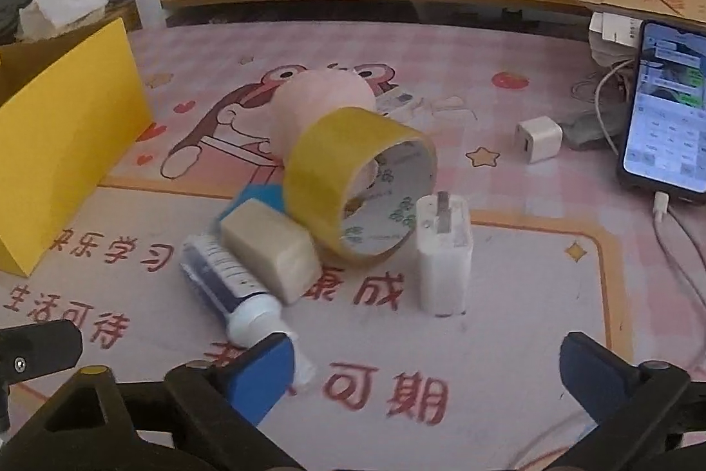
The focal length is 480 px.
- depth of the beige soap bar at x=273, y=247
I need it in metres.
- 0.251 metres
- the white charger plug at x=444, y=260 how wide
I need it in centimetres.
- 2.7 centimetres
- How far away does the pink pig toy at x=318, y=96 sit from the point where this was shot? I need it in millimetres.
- 305 millimetres
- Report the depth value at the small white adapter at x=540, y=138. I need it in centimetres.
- 35.0 centimetres
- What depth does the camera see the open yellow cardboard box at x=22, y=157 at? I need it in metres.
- 0.265 metres
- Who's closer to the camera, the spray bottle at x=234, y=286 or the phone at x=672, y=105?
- The spray bottle
